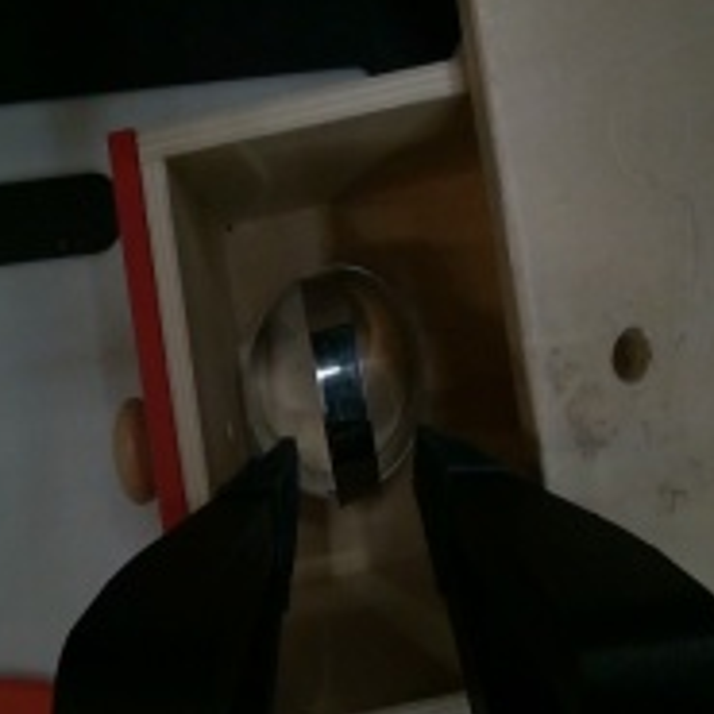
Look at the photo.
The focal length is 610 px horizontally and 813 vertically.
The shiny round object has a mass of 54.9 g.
1. how far is it the surface at x=345, y=449 to the surface at x=260, y=191
Give it in cm. A rough figure will do. Tell me briefly.
Approximately 7 centimeters.
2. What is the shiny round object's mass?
The shiny round object has a mass of 54.9 g.
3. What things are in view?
Wooden drawer with a red front, shiny round metallic object, wooden knob, pale wooden surface with a hole, black gripper fingers.
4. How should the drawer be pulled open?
Gently, by its round wooden knob.
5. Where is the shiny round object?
The shiny round object is inside the open wooden drawer.
